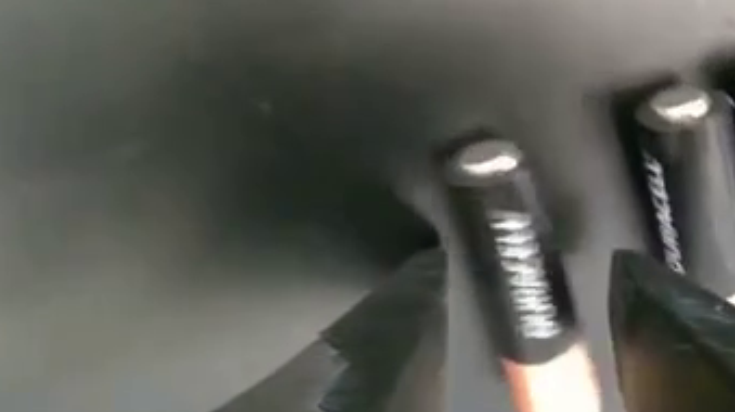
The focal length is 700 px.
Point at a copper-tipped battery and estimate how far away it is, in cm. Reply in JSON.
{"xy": [519, 267], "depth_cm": 10.5}
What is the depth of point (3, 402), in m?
0.107
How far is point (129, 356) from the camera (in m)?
0.109
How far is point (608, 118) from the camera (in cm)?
11.4
